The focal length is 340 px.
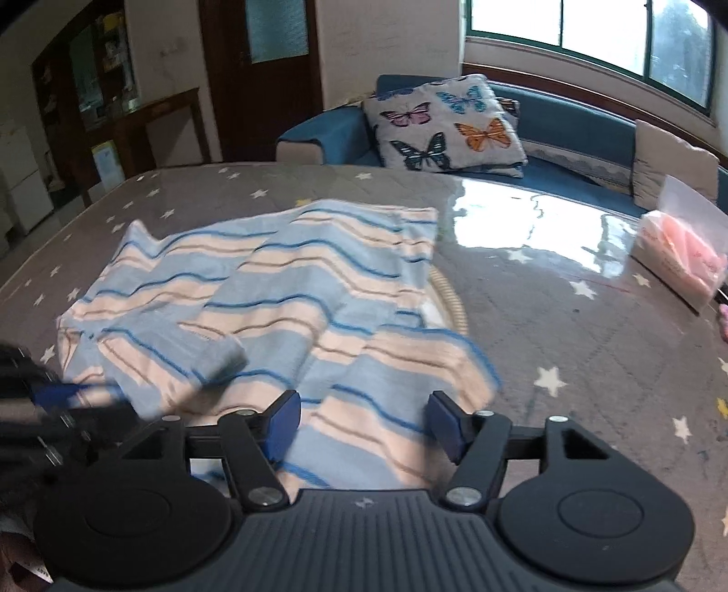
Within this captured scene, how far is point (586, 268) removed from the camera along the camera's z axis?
0.296 meters

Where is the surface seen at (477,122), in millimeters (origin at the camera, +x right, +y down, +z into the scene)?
(472, -808, 1193)

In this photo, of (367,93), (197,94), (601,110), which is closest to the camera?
(601,110)

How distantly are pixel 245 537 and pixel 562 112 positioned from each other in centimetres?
184.5

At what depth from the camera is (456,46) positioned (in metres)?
1.305

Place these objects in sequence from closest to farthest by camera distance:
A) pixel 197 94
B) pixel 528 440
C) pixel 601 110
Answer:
pixel 528 440, pixel 601 110, pixel 197 94

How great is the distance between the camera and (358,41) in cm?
140.6

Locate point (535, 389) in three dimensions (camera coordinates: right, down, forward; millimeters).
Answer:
(116, 49, 205)

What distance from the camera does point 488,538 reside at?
0.046 metres

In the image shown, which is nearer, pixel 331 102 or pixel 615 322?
pixel 615 322

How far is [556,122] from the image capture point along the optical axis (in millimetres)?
1263

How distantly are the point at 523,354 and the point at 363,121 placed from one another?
57.25 inches

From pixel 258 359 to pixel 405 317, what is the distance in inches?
4.39

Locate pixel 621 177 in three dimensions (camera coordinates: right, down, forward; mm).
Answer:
(1332, -715, 1269)

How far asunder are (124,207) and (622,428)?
722 millimetres

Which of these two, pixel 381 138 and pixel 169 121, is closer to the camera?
pixel 381 138

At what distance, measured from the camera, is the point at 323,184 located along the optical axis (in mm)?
441

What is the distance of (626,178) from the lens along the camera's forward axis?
125.6 centimetres

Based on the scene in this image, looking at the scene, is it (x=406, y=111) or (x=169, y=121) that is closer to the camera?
(x=406, y=111)

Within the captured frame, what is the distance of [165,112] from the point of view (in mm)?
1629

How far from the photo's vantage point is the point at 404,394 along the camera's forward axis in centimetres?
18.2

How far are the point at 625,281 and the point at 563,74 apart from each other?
2.178 m

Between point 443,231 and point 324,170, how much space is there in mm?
240
